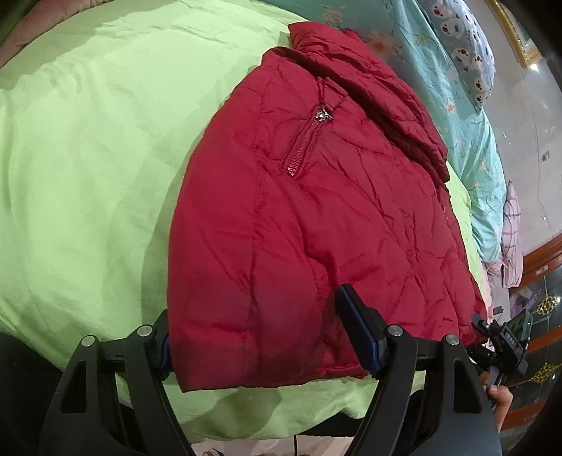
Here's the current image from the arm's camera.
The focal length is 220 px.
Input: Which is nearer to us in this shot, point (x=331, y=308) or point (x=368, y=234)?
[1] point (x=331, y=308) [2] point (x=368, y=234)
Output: [1]
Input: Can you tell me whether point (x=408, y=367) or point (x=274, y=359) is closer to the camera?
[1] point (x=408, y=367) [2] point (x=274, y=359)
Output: [1]
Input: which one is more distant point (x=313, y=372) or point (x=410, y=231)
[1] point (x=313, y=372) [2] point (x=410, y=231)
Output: [2]
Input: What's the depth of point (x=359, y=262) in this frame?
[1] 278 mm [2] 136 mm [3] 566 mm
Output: [2]
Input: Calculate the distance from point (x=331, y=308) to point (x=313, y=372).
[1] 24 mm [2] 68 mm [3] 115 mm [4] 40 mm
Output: [4]
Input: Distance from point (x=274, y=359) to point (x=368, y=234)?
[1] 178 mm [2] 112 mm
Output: [2]
